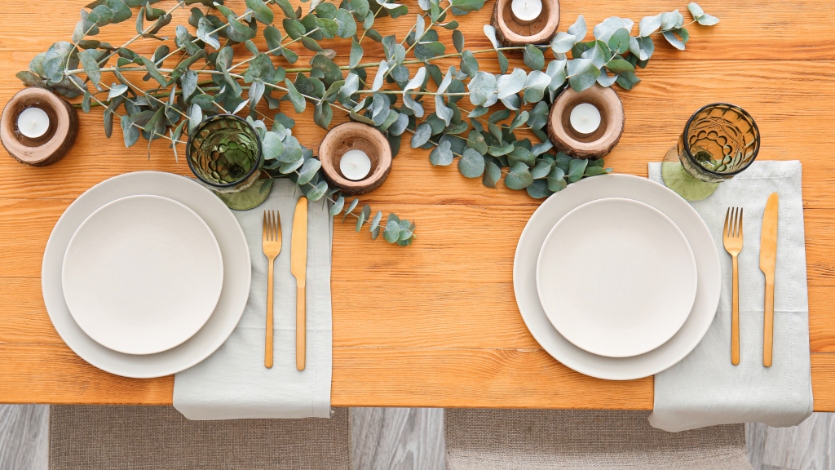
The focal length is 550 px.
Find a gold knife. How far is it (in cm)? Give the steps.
Location: (768, 271)
Opposite edges: (766, 366), (773, 192)
Span in pixels = √((773 − 766)² + (366 − 192)²) = 174 px
Physical span ≈ 22.5 cm
Distance = focal length × physical span / span in pixels = 550 × 22.5 / 174 = 71.1 cm
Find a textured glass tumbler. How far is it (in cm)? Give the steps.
Location: (710, 150)
Opposite edges: (669, 188), (748, 113)
Span in pixels = √((748 − 669)² + (188 − 113)²) = 109 px
Physical span ≈ 14.1 cm
Distance = focal length × physical span / span in pixels = 550 × 14.1 / 109 = 71.1 cm
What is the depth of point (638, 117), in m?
0.742
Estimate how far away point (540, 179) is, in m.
0.720
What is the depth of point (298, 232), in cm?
70.1
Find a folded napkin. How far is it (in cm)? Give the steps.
Location: (709, 360)
Opposite edges: (730, 423), (775, 161)
Span in pixels = √((775 − 730)² + (423 − 161)²) = 266 px
Physical span ≈ 33.8 cm
Distance = focal length × physical span / span in pixels = 550 × 33.8 / 266 = 69.9 cm
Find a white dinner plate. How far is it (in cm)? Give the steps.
Location: (659, 203)
Opposite edges: (527, 225), (707, 327)
Span in pixels = √((707 − 527)² + (327 − 225)²) = 207 px
Physical span ≈ 26.5 cm
Distance = focal length × physical span / span in pixels = 550 × 26.5 / 207 = 70.4 cm
